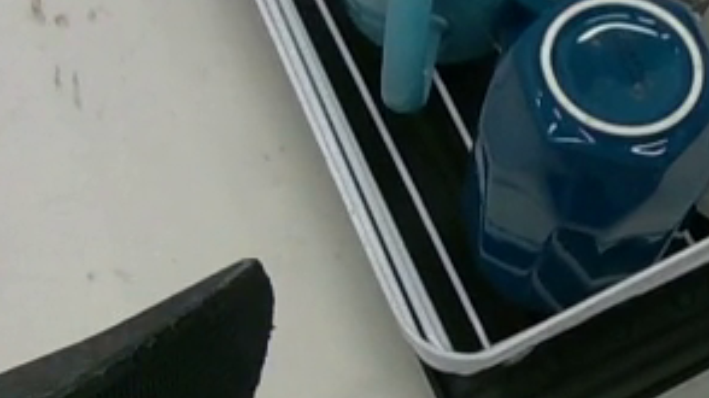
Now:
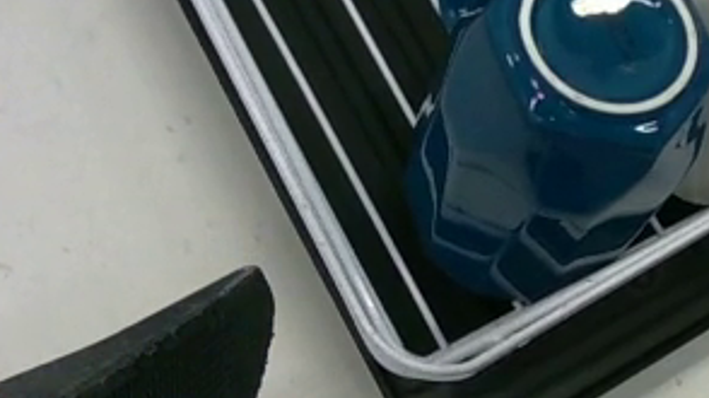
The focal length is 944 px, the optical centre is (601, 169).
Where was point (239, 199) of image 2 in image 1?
[323, 220]
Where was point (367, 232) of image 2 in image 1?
[429, 250]
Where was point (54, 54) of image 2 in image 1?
[172, 91]
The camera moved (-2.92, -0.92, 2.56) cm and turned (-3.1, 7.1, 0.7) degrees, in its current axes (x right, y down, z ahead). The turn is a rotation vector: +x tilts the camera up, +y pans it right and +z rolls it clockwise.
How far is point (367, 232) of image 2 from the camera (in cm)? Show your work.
Same point in image 1: (429, 250)
Lens distortion: small
Without the rotation = (429, 250) rotated by (3.1, -7.1, -0.7) degrees = (306, 203)
Parallax in x = 306 - 367 = -61 px
Pixels from centre = 306 - 601 = -295 px
Depth = (focal length * move right - pixels from centre * move ahead) / parallax = (944 * (-2.92) - (-295) * 2.56) / (-61) = (-2756.48 - (-755.2)) / (-61) = -2001.28 / (-61) = 32.8 cm
